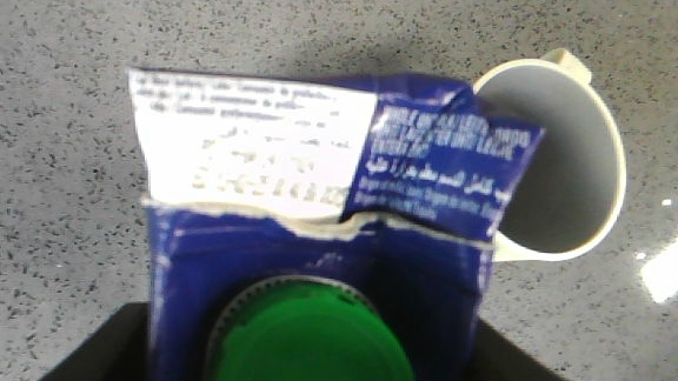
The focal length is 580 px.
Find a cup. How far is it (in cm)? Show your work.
Pixel: (566, 204)
Edges: (541, 59), (565, 258)
Apparent span = sqrt((565 - 541)**2 + (258 - 59)**2) = 200 px
True span ~ 8.5 cm
Depth = focal length * true span / apparent span = 580 * 8.5 / 200 = 24.6 cm
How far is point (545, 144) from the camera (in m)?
0.275
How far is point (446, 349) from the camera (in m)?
0.095
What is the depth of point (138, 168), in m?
0.290
